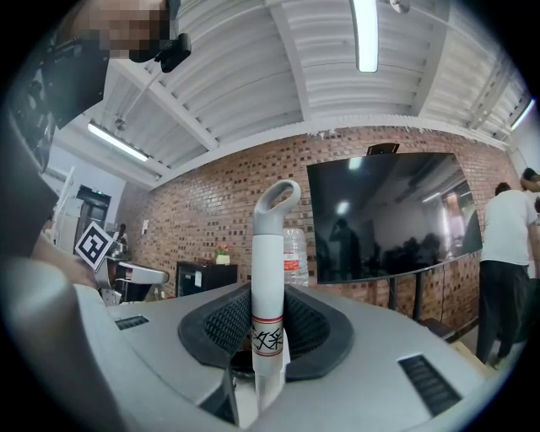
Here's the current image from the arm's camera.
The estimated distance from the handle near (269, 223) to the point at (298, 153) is 1.49 meters.
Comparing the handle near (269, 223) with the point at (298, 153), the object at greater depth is the point at (298, 153).
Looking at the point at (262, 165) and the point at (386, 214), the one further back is the point at (262, 165).
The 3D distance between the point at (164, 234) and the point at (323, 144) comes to 2.71 meters.
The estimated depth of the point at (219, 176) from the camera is 1.68 meters.
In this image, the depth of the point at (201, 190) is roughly 1.74 meters.
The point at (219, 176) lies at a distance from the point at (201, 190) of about 0.36 meters.
